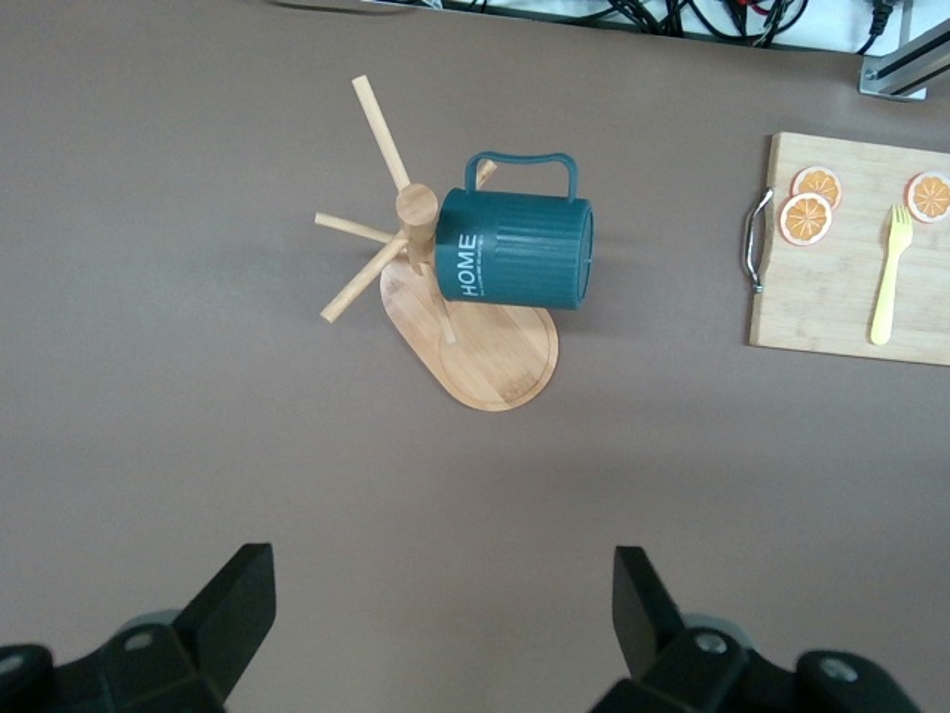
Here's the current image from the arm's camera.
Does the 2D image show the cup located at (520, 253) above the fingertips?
Yes.

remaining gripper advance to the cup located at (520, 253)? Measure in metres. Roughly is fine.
Roughly 0.22 m ahead of the tips.

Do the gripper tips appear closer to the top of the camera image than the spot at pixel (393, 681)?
Yes.

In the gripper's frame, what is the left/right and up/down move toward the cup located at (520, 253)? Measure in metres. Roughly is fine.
Needs 0.04 m right and 0.11 m up to point at the cup located at (520, 253).

